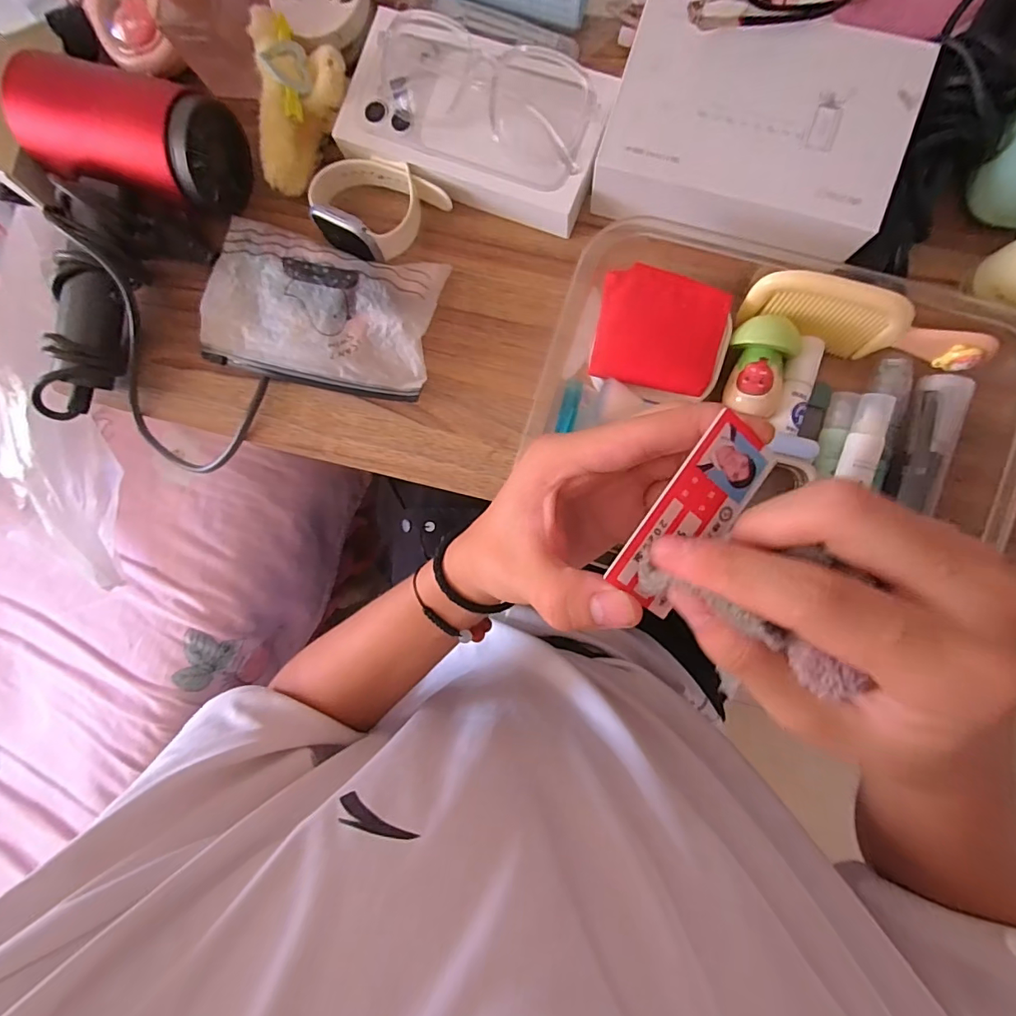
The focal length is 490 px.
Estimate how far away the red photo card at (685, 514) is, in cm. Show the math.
Edge pixels: (751, 427), (629, 595)
Real size ≈ 7.1 cm
Apparent size = √((751 - 629)² + (595 - 427)²) = 208 px
Distance from the camera = focal length × real size / apparent size = 490 × 7.1 / 208 = 16.7 cm
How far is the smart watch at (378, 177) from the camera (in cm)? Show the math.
Edge pixels: (309, 207), (453, 207)
Real size ≈ 9.6 cm
Apparent size = 453 - 309 = 144 px
Distance from the camera = focal length × real size / apparent size = 490 × 9.6 / 144 = 32.7 cm
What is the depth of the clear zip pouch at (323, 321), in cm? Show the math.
Edge pixels: (206, 286), (423, 337)
Real size ≈ 15.5 cm
Apparent size = √((423 - 206)² + (337 - 286)²) = 223 px
Distance from the camera = focal length × real size / apparent size = 490 × 15.5 / 223 = 34.1 cm
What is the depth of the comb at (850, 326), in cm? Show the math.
Edge pixels: (749, 290), (989, 359)
Real size ≈ 14.6 cm
Apparent size = √((989 - 749)² + (359 - 290)²) = 250 px
Distance from the camera = focal length × real size / apparent size = 490 × 14.6 / 250 = 28.6 cm
